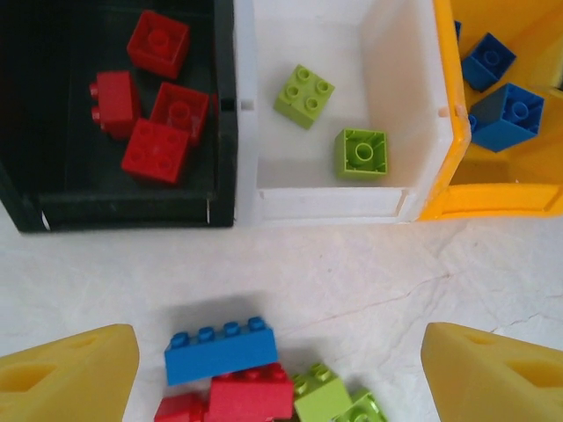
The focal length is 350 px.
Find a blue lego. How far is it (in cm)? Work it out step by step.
Position in the image: (212, 353)
Edges: (166, 361), (273, 338)
Apparent size = sqrt((273 - 166)^2 + (361 - 338)^2) = 109 px
Real size: about 6.2 cm
Depth = focal length * real size / apparent size = 350 * 6.2 / 109 = 19.9 cm
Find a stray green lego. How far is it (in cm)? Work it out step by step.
Position in the image: (321, 399)
Edges: (295, 406), (343, 382)
Apparent size = sqrt((343 - 295)^2 + (406 - 382)^2) = 54 px
Real size: about 3.2 cm
Depth = focal length * real size / apparent size = 350 * 3.2 / 54 = 20.7 cm
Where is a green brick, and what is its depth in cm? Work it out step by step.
Position in the image: (303, 97)
Edges: (290, 118), (317, 75)
Apparent size = sqrt((317 - 290)^2 + (118 - 75)^2) = 51 px
Real size: about 3.8 cm
Depth = focal length * real size / apparent size = 350 * 3.8 / 51 = 26.1 cm
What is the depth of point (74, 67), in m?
0.240
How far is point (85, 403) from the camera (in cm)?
7.0
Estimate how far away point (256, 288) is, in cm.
23.7
